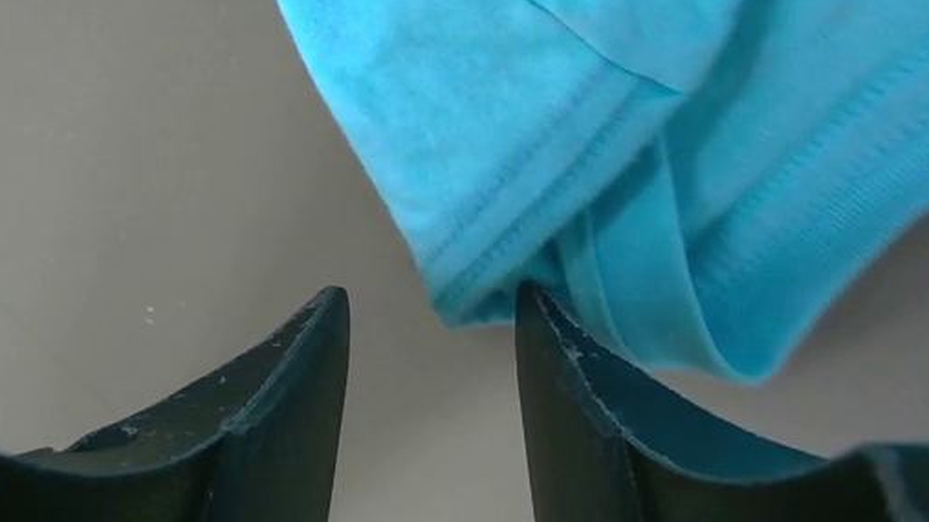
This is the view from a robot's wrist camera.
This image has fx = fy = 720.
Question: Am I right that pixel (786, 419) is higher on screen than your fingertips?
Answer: No.

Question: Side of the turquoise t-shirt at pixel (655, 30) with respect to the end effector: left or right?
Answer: Right.

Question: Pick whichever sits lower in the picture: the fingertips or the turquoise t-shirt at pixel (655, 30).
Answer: The fingertips.

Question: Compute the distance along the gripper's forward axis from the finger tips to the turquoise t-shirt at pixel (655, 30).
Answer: 0.016 meters.

